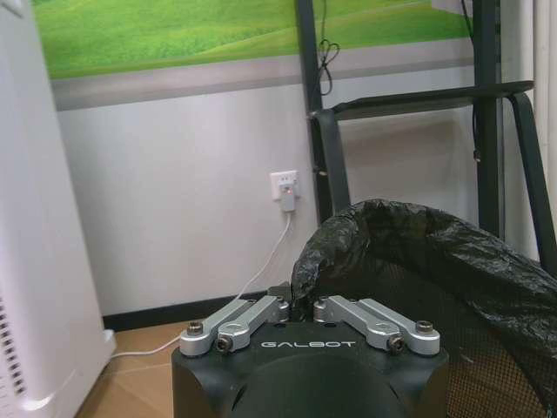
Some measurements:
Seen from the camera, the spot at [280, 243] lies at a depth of 110 cm.
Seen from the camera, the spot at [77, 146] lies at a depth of 99 cm.
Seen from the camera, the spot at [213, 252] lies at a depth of 108 cm.
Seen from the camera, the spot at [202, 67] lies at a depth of 99 cm.
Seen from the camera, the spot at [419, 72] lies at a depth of 107 cm.
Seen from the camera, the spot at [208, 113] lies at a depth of 101 cm.
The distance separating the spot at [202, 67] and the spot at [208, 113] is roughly 13 cm.
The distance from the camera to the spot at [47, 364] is 58 cm.
